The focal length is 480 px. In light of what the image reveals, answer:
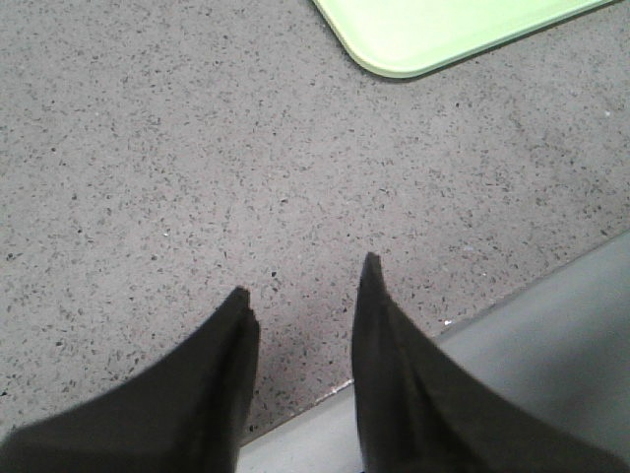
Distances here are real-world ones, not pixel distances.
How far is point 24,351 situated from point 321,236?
147 millimetres

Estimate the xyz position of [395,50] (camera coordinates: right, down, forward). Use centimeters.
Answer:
(5.1, -10.5, 31.0)

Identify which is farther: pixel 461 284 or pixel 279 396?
pixel 461 284

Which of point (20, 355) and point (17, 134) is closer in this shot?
point (20, 355)

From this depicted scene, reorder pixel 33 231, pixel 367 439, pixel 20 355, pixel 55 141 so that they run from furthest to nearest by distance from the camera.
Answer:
pixel 55 141 > pixel 33 231 > pixel 20 355 > pixel 367 439

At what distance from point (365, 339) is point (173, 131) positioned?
0.195 metres

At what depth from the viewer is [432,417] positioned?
0.074 meters

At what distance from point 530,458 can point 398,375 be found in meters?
0.030

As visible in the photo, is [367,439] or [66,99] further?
[66,99]

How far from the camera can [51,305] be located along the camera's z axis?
227mm

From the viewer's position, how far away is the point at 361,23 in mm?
318

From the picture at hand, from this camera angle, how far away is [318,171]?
0.884ft

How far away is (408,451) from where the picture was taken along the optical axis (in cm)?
7.9

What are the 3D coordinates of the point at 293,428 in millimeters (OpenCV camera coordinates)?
(-10, 92, 210)

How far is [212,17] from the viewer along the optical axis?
313 millimetres

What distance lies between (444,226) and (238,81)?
14.8 cm

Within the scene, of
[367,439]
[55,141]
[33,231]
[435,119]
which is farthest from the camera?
[435,119]

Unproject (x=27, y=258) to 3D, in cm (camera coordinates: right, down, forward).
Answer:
(-14.0, 2.1, 23.6)

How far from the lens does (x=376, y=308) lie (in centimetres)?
11.5

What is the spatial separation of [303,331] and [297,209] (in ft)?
0.213

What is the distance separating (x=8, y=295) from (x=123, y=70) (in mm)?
141

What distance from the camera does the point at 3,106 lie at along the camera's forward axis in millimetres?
272

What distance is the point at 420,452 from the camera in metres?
0.074
